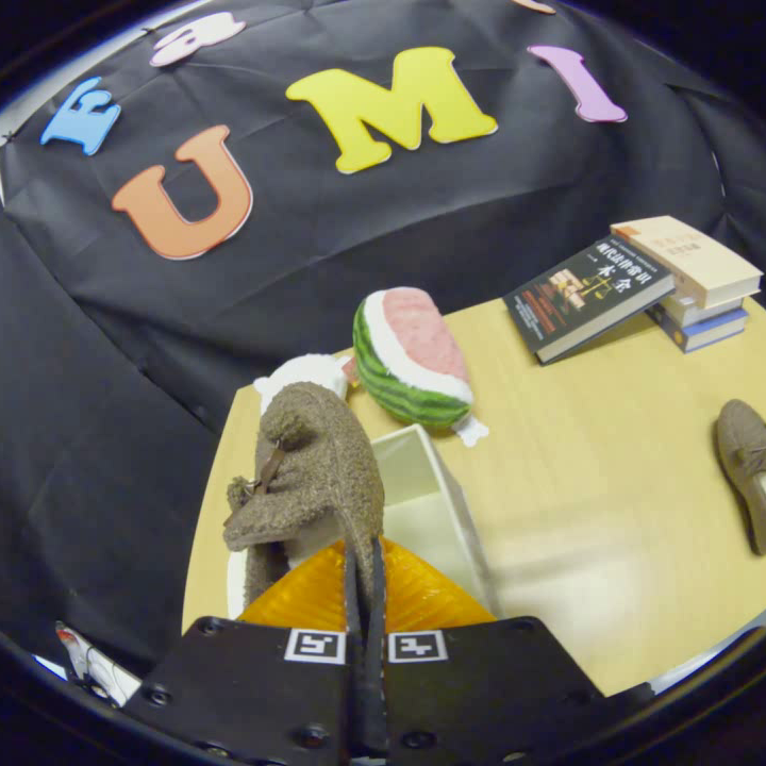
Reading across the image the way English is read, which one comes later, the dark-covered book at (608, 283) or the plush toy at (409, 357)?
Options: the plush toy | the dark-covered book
the dark-covered book
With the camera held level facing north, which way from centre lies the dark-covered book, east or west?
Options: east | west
east
